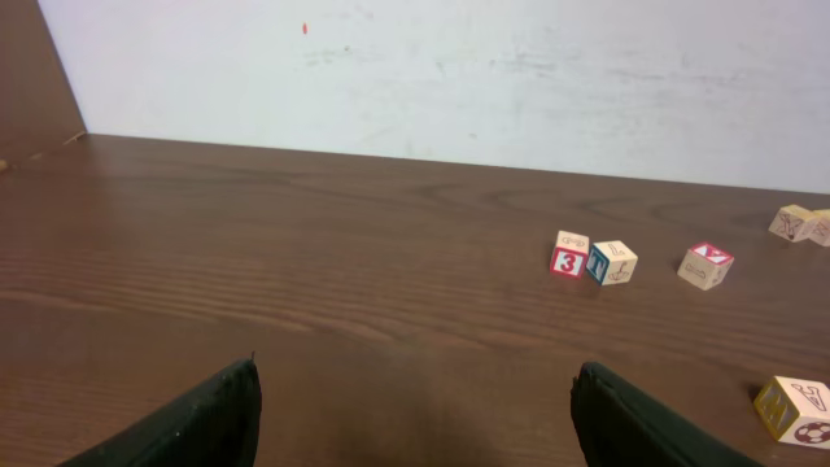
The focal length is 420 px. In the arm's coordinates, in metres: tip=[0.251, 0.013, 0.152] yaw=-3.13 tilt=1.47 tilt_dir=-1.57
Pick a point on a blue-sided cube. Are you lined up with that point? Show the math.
Blue-sided cube: at (611, 262)
Where the gripper would land, going straight down: below the image
Gap right in the image ~ 0.180 m
Gap up in the image ~ 0.240 m
Image right, in the arm's axes = (cos(yaw), sin(yaw)) = (cos(-3.13), sin(-3.13)) = (-1.000, -0.012)
Image up, in the arm's axes = (-sin(yaw), cos(yaw)) = (0.012, -1.000)
Move = gap right * image right + gap up * image up = 0.180 * (-1.000, -0.012) + 0.240 * (0.012, -1.000) = (-0.177, -0.242) m
Goal = tip + move = (0.251, 0.013) + (-0.177, -0.242) = (0.074, -0.229) m
Distance to move = sqrt((-0.177)**2 + (-0.242)**2) = 0.300 m
Lined up (within 0.02 m)? 0.300 >= 0.02, so no
